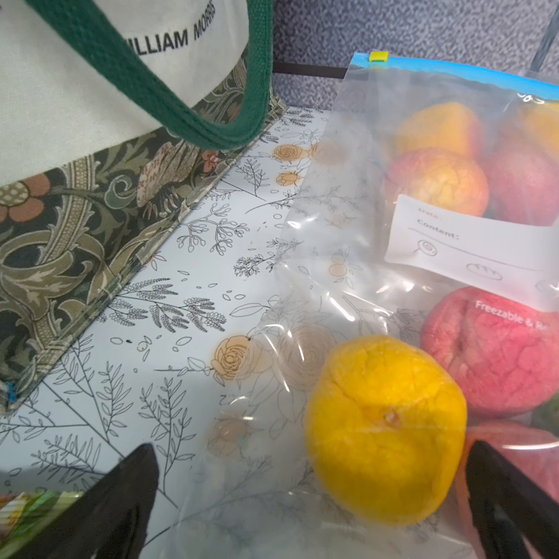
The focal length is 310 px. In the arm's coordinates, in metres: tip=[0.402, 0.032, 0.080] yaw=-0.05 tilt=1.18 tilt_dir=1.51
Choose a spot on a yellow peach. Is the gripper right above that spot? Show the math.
Yellow peach: pixel (384, 430)
Going straight down, the gripper lands at: (307, 469)
Error right in the image ≈ 0.026 m
Error up in the image ≈ 0.008 m
Image right, in the arm's axes = (cos(yaw), sin(yaw)) = (cos(-0.05), sin(-0.05)) = (0.999, -0.050)
Image up, in the arm's axes = (-sin(yaw), cos(yaw)) = (0.050, 0.999)
Move = error right · image right + error up · image up = 0.026 · (0.999, -0.050) + 0.008 · (0.050, 0.999) = (0.026, 0.007) m
Goal = tip + move = (0.402, 0.032) + (0.026, 0.007) = (0.428, 0.039) m
Length of the move = √(0.026² + 0.007²) = 0.027 m
Lined up (within 0.02 m)? 0.027 ≥ 0.02, so no
